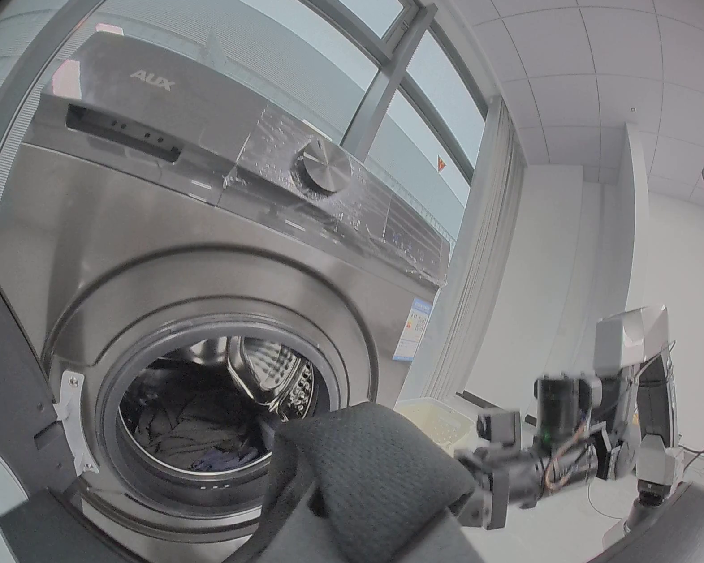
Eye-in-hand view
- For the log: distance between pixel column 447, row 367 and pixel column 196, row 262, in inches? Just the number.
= 74.2
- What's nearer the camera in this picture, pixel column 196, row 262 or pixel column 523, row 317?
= pixel column 196, row 262
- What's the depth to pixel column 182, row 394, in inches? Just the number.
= 15.3
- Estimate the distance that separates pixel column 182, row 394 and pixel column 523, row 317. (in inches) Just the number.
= 99.2
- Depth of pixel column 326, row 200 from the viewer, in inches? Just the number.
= 9.5
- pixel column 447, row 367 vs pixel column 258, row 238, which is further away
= pixel column 447, row 367
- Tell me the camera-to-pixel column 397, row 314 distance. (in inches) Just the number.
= 14.1
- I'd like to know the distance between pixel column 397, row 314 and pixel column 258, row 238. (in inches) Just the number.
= 9.2
